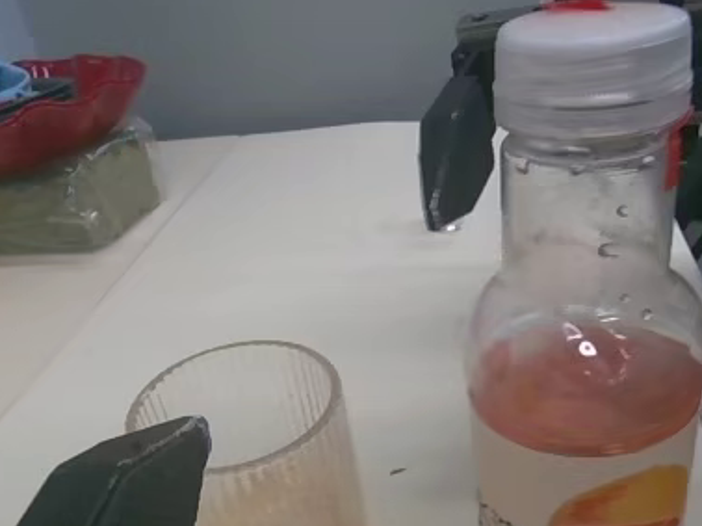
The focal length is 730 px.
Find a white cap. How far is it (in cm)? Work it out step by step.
Position in the image: (589, 67)
Edge pixels: (496, 68), (689, 68)
Size in the image = 689 - 496 = 193 px
True size ≈ 3.7 cm
Distance = focal length × true size / size in the image = 730 × 3.7 / 193 = 14.0 cm
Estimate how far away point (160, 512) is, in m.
0.082
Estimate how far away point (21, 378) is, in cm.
43.1
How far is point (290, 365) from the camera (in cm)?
25.1
